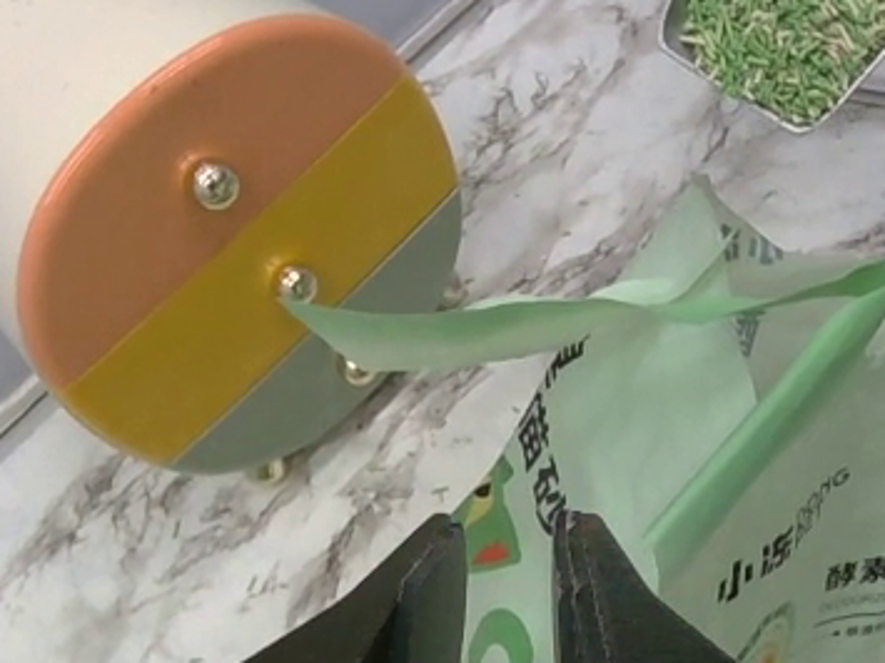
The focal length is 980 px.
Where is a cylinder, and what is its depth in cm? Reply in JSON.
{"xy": [173, 213], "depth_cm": 41.8}
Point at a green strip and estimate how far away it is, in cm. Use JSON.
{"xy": [497, 330], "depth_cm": 30.5}
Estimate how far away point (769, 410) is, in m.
0.22
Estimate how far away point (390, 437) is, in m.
0.59
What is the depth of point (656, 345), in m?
0.32
